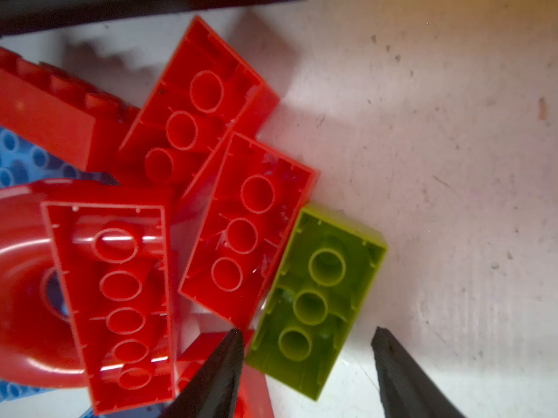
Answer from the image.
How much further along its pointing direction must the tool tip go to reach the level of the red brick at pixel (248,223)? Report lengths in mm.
approx. 19 millimeters
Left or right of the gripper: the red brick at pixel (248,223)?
left
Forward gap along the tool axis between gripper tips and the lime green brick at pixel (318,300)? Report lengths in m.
approx. 0.008 meters
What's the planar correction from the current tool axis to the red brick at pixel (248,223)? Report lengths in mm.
left by 26 millimeters, up by 41 millimeters
